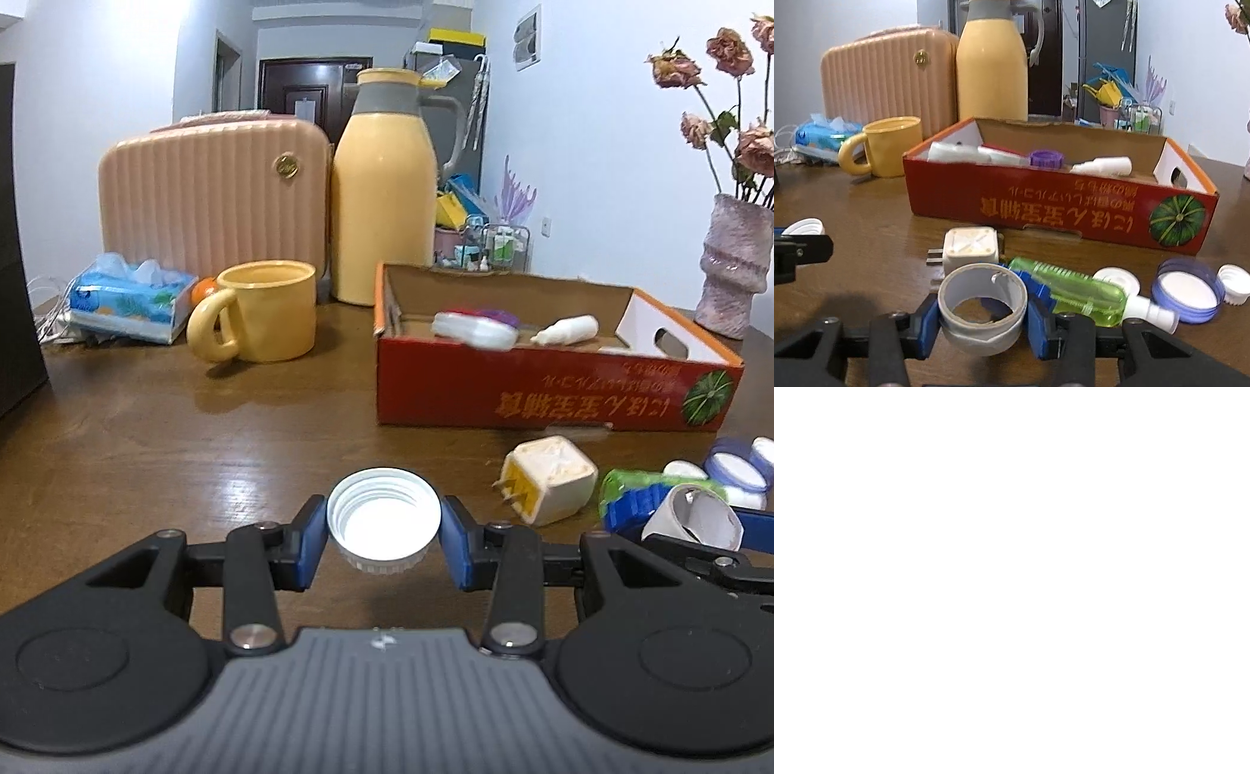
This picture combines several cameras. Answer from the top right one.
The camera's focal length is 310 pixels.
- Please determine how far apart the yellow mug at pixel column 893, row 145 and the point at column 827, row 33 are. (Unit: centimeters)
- Approximately 315.0 cm.
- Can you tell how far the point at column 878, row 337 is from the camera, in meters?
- Approximately 0.073 m.
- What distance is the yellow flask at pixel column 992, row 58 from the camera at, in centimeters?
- Approximately 52.3 cm.
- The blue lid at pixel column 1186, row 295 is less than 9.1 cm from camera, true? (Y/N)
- N.
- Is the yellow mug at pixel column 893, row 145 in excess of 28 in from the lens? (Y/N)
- N.
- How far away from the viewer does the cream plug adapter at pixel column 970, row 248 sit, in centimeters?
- Approximately 23.2 cm.
